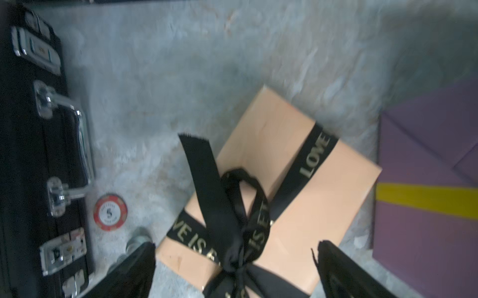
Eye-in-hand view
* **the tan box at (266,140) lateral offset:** Right by 2.8 cm.
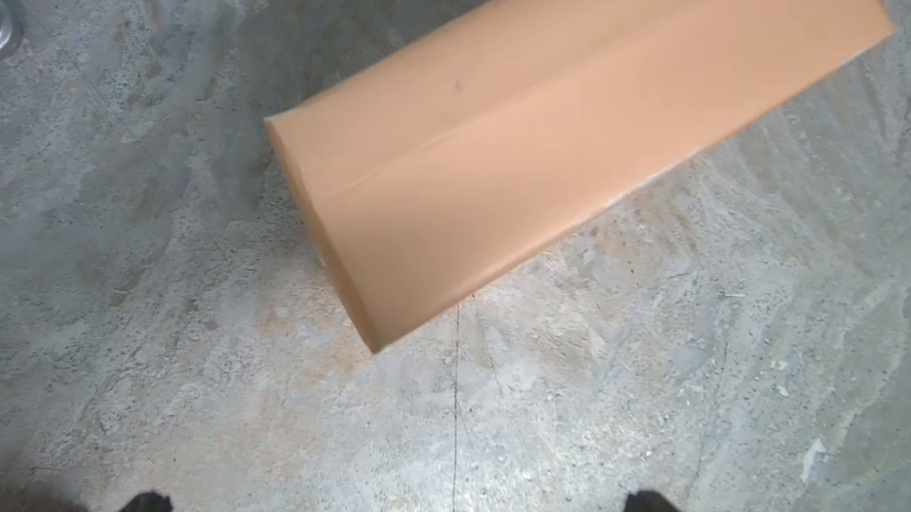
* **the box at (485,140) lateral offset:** Right by 2.3 cm.
